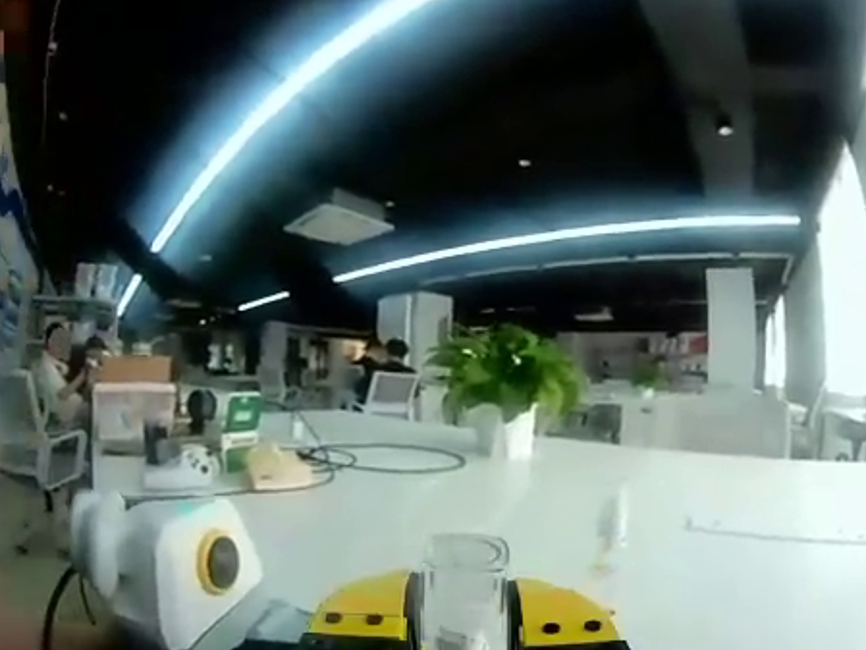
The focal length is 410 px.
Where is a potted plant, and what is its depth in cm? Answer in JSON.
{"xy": [506, 371], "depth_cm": 89.0}
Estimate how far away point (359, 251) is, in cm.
448.2
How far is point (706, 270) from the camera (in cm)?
462.7
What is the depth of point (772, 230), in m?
3.331
